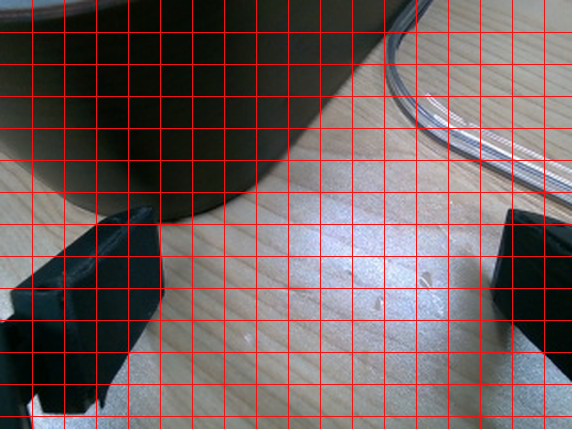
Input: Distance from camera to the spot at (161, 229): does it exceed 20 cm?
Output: no
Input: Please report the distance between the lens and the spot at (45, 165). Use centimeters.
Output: 8.8 cm
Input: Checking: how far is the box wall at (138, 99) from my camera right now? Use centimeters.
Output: 6.8 cm
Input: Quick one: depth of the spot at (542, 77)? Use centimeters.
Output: 13.0 cm
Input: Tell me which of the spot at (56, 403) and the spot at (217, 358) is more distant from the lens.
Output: the spot at (217, 358)
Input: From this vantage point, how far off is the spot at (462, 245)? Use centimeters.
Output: 10.4 cm
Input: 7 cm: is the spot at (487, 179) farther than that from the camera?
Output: yes
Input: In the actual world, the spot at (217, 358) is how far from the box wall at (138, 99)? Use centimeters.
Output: 6.0 cm
